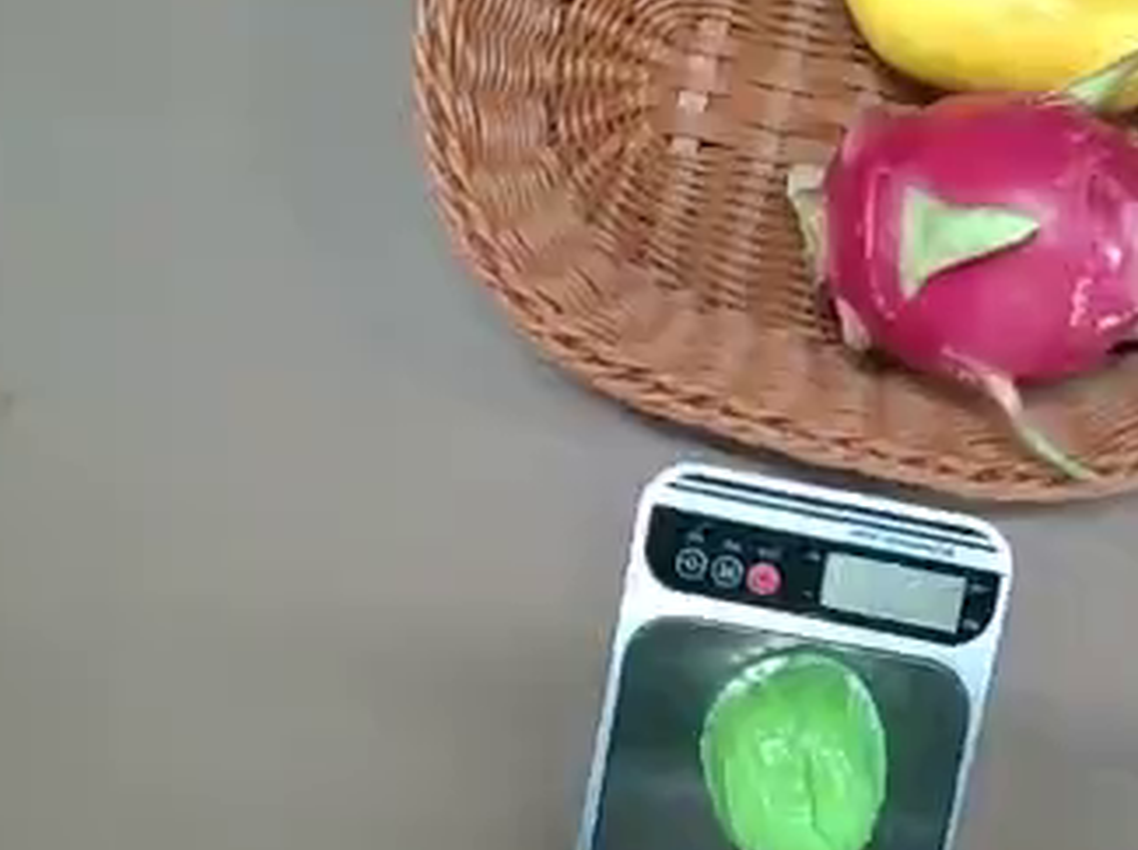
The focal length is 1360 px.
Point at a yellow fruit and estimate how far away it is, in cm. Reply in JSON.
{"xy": [996, 1], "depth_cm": 45.7}
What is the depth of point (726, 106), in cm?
52.0
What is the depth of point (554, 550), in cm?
55.1
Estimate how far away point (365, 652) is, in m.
0.558
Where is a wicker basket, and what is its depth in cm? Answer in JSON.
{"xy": [628, 68], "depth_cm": 52.1}
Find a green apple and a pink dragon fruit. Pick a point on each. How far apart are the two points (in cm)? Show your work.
Green apple: pixel (796, 757), depth ≈ 45.5 cm
Pink dragon fruit: pixel (1013, 239), depth ≈ 40.1 cm
Difference in the image plane ≈ 17.3 cm
Depth difference = 45.5 - 40.1 = 5.4 cm
Distance = sqrt(difference in the image plane^2 + depth difference^2) = sqrt(17.3^2 + 5.4^2) = 18.1 cm
